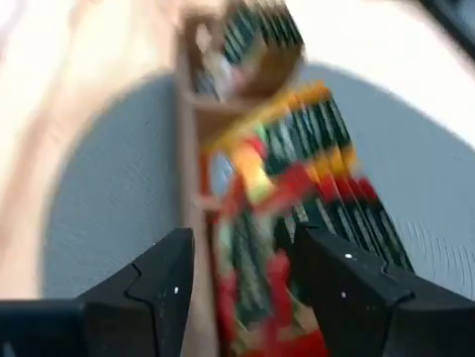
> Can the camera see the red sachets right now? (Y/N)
Y
